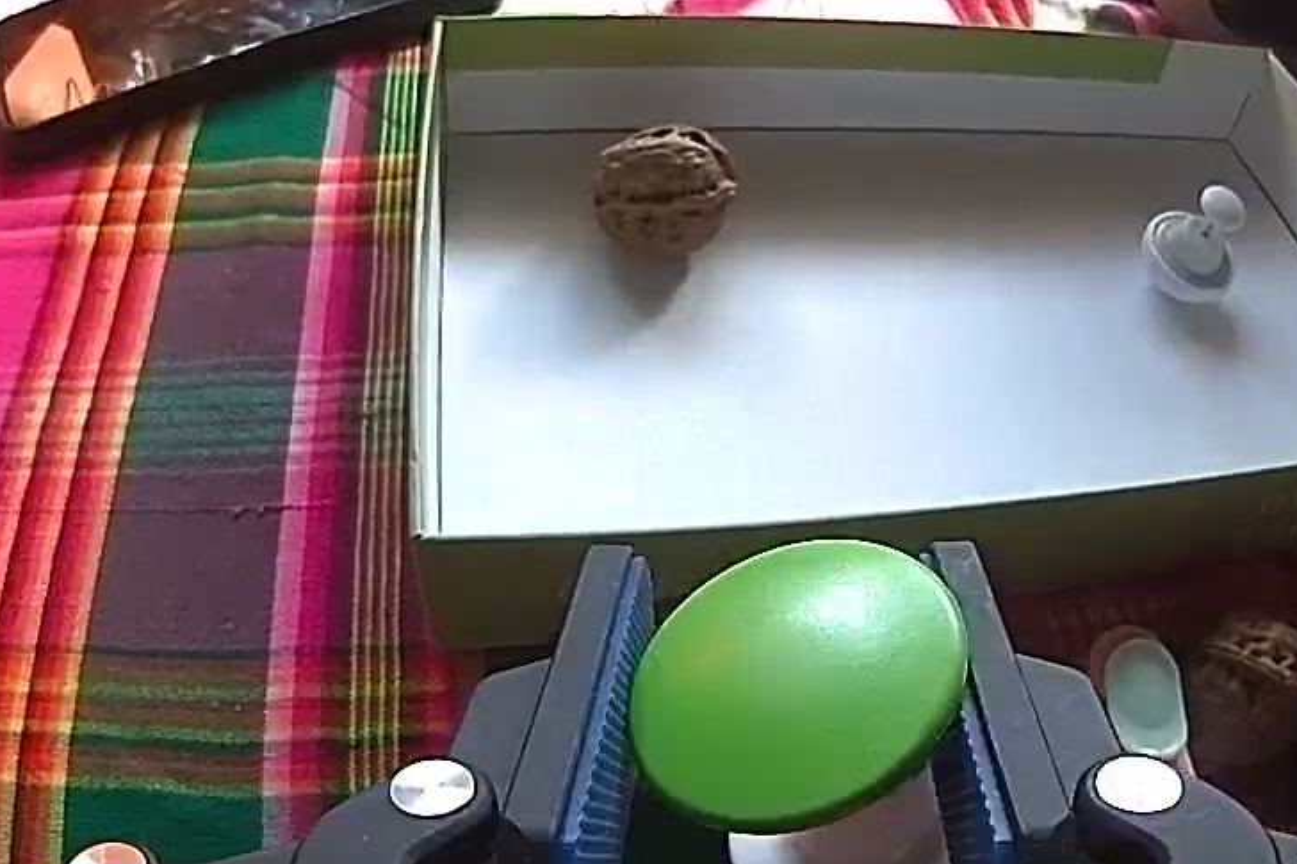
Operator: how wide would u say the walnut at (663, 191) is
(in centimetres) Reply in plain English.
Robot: The walnut at (663, 191) is roughly 3.1 centimetres across.
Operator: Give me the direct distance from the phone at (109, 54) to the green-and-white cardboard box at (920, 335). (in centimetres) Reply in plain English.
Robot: A straight line from the phone at (109, 54) to the green-and-white cardboard box at (920, 335) would be 23.3 centimetres long.
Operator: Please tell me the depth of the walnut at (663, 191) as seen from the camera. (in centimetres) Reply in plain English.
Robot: The camera sees the walnut at (663, 191) at a depth of 23.5 centimetres.
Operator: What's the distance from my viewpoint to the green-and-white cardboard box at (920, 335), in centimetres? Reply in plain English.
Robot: In this image, the depth of the green-and-white cardboard box at (920, 335) is roughly 24.5 centimetres.
